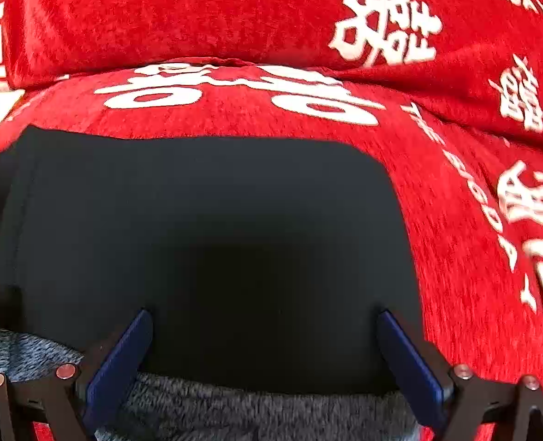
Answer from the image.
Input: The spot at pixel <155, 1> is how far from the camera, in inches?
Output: 11 in
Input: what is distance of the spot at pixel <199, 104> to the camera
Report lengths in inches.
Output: 11 in
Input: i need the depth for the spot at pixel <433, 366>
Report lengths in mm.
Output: 70 mm
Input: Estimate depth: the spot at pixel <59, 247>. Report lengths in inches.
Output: 5 in
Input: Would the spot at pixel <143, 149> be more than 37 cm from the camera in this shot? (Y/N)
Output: N
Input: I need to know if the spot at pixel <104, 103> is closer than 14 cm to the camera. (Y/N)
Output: N
